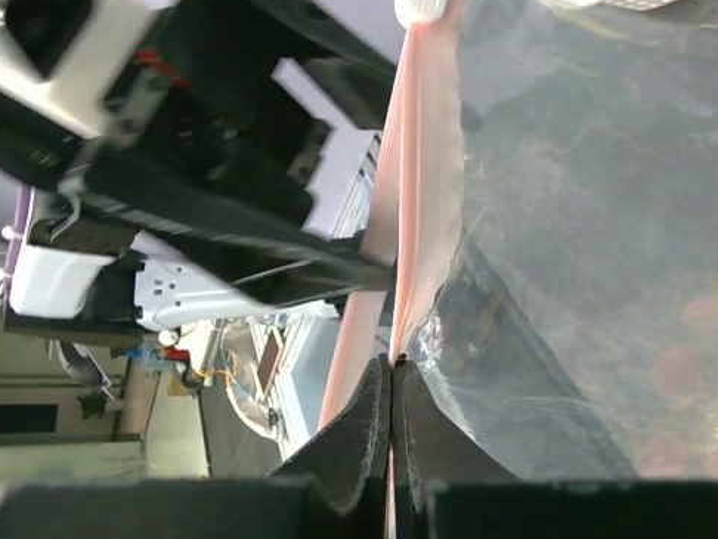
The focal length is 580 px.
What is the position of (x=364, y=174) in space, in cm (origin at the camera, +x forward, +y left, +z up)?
(87.7, -0.9, 14.1)

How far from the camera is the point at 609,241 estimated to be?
459 millimetres

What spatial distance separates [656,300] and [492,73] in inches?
12.82

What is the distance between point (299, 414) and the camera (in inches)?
38.29

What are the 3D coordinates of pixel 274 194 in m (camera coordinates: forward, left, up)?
(0.269, 0.038, 0.034)

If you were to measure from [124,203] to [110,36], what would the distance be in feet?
0.234

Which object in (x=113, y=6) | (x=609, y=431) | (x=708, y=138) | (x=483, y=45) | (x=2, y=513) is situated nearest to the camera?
(x=2, y=513)

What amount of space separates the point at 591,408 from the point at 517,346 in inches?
3.98

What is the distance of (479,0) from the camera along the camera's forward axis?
0.660 metres

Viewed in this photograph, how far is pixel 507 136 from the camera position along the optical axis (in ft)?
1.937

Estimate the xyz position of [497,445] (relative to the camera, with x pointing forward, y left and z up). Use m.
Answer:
(0.552, -0.136, -0.172)

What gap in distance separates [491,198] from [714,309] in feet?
0.890

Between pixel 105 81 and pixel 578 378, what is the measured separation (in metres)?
0.407

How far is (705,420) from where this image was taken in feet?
1.214

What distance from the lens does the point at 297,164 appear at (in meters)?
0.284

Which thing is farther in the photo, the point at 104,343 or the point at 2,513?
the point at 104,343

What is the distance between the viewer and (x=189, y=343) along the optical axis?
59.80 inches

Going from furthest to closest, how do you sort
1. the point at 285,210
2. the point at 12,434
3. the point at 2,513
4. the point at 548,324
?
the point at 12,434
the point at 548,324
the point at 285,210
the point at 2,513

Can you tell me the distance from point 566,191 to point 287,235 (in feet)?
1.201

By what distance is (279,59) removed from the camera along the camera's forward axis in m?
0.262

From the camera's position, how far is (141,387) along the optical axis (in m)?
4.946

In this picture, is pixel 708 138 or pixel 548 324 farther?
pixel 548 324

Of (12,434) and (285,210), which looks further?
(12,434)
